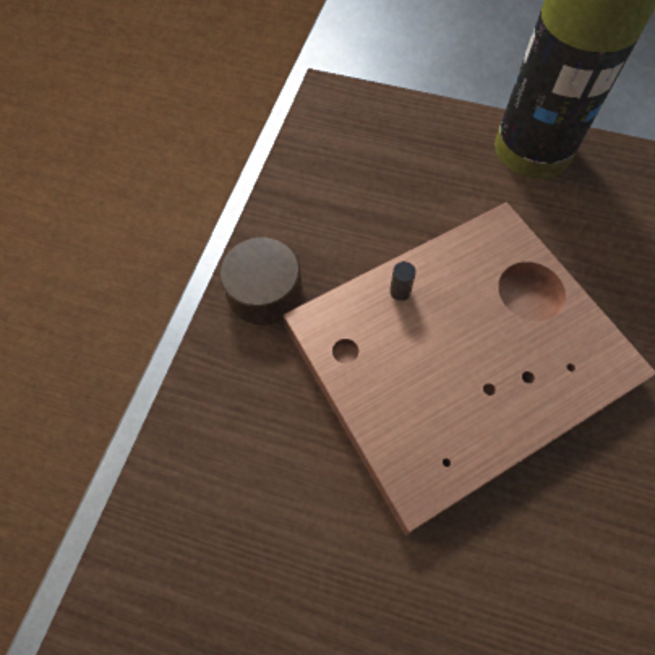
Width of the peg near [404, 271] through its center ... 0.012 m
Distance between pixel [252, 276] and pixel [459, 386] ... 0.126 m
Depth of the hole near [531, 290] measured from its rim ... 0.015 m
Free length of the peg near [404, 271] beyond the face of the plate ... 0.023 m
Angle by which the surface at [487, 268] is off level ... 0°
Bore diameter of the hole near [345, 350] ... 0.014 m
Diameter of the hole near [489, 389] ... 0.007 m
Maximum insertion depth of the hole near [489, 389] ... 0.008 m
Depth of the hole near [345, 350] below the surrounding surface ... 0.008 m
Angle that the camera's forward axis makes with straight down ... 24°
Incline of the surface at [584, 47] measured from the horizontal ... 89°
